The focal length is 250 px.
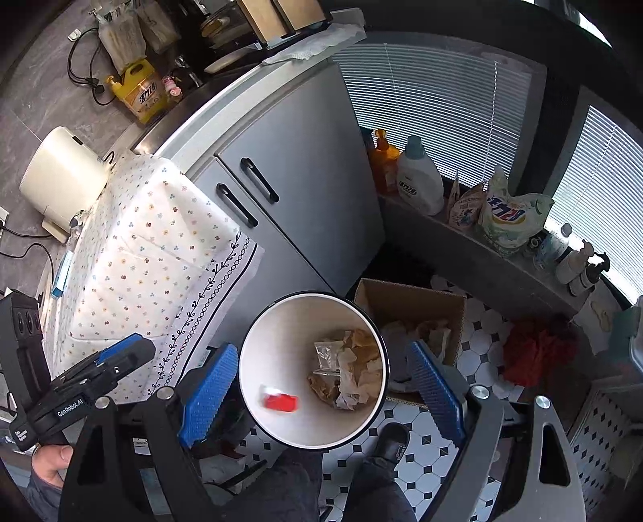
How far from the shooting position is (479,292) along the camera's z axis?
33.45 inches

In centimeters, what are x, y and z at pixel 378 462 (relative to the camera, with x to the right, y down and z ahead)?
(20.9, 68.4, 69.6)

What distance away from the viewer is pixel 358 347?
1.679 feet

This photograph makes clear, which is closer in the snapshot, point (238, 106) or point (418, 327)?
point (238, 106)

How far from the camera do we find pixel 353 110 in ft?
1.61

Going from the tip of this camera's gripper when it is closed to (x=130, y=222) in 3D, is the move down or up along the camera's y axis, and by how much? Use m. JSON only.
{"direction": "up", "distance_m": 0.110}

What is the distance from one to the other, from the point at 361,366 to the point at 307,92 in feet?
1.88

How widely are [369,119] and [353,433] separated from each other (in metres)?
0.80

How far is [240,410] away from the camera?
0.75m

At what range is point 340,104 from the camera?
17.70 inches

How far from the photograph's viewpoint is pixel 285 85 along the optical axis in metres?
0.34

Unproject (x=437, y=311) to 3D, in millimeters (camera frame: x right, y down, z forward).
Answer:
(340, 105, 661)

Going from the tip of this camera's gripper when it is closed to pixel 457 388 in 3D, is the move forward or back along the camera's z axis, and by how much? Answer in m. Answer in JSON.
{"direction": "back", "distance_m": 0.057}

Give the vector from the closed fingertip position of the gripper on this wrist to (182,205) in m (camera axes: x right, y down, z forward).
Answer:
(-0.205, -0.139, 0.181)

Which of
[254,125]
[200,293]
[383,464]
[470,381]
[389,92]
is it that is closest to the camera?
[254,125]

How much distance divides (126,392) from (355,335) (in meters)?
0.52

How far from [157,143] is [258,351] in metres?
0.64

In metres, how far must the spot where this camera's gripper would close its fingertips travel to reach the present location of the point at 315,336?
0.41

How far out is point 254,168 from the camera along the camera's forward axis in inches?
15.12

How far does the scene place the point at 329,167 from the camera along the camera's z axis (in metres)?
0.55

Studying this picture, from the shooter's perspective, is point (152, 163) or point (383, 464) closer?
point (152, 163)

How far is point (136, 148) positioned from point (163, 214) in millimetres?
433

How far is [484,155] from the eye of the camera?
49.2 cm

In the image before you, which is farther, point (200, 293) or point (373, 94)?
point (373, 94)

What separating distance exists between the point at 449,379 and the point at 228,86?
0.51 meters

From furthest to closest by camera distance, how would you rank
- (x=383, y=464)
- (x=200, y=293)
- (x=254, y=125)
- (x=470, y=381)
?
(x=470, y=381) → (x=383, y=464) → (x=200, y=293) → (x=254, y=125)

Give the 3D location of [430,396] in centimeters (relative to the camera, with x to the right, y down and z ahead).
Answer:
(4.3, 4.8, 8.3)
